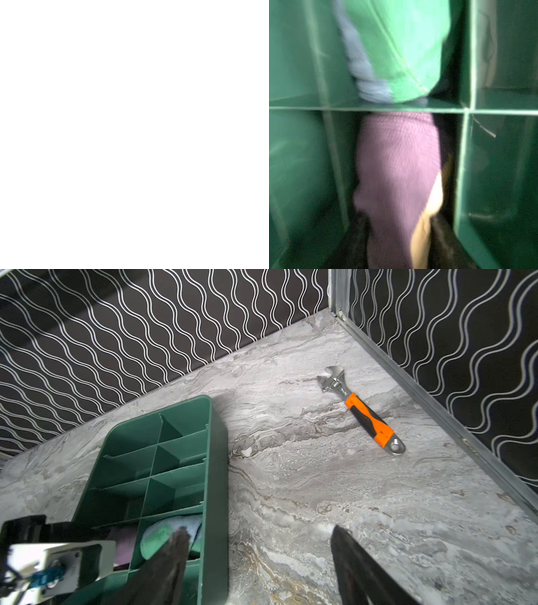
Give me the depth of the surface at [310, 481]. Answer in a sentence. Answer: The surface at [310, 481] lies at roughly 28.7 centimeters from the camera.
At what distance from the camera does the orange-handled wrench at pixel [361, 408] appear? Answer in a sentence. Answer: The camera depth at the orange-handled wrench at pixel [361, 408] is 30.3 centimeters.
Which lies at a shorter distance from the camera: the surface at [397, 569] or the surface at [151, 407]? Answer in a sentence. Answer: Of the surface at [397, 569] and the surface at [151, 407], the camera is closer to the surface at [397, 569].
The surface at [297, 286] is how far from the camera? Answer in a sentence. Answer: The z-distance from the camera to the surface at [297, 286] is 46.9 centimeters.
